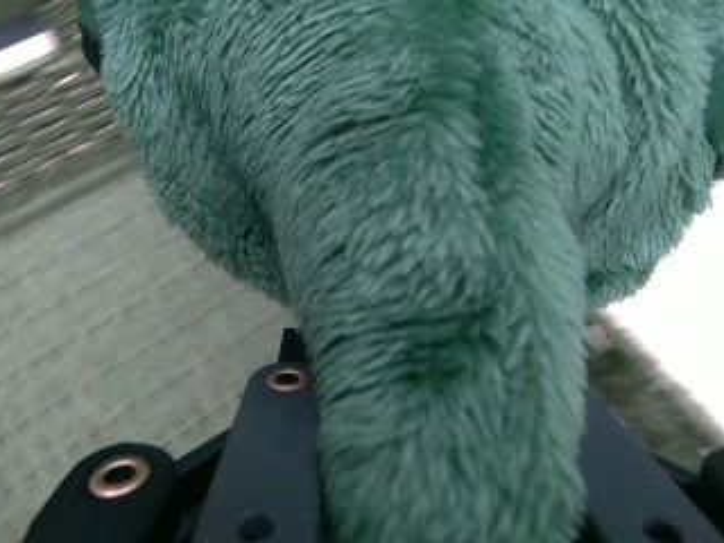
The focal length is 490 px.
Question: I want the one farther from the camera, the green plush toy at [431, 225] or pixel [111, 186].
(a) the green plush toy at [431, 225]
(b) pixel [111, 186]
Answer: (b)

Question: Camera-to-pixel [388, 150] range?
(a) 9.3 centimeters
(b) 13.2 centimeters
(c) 6.5 centimeters
(d) 4.6 centimeters
Answer: (c)

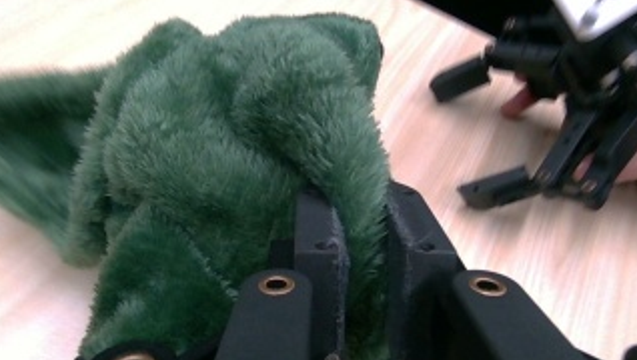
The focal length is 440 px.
Question: I want the one farther from the camera, pixel [345, 197] or pixel [37, 55].
(a) pixel [345, 197]
(b) pixel [37, 55]
Answer: (b)

Question: Camera-to-green cloth at [233, 151] range?
(a) 9.8 centimeters
(b) 20.9 centimeters
Answer: (a)

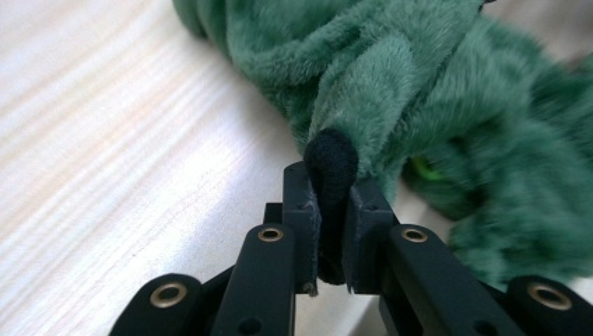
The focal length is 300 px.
Question: I want the one farther from the camera, the green plush garment at [448, 105] or the table at [104, 140].
(a) the green plush garment
(b) the table
Answer: (b)

Question: Camera-to-pixel [225, 242] range?
(a) 13.5 centimeters
(b) 8.4 centimeters
Answer: (a)

